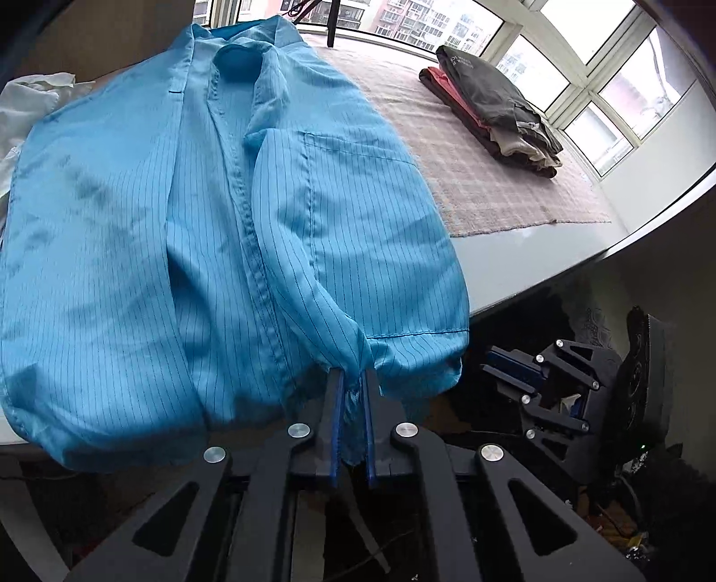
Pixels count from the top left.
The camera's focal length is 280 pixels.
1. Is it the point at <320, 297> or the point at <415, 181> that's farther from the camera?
point at <415, 181>
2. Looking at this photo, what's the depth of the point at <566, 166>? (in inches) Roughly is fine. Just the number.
24
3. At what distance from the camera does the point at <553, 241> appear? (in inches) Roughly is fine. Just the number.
13
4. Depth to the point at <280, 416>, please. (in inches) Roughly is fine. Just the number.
6
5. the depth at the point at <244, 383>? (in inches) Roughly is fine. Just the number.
6
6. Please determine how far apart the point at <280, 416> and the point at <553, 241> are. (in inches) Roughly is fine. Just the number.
17
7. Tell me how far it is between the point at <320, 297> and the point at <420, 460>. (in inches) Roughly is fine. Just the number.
4
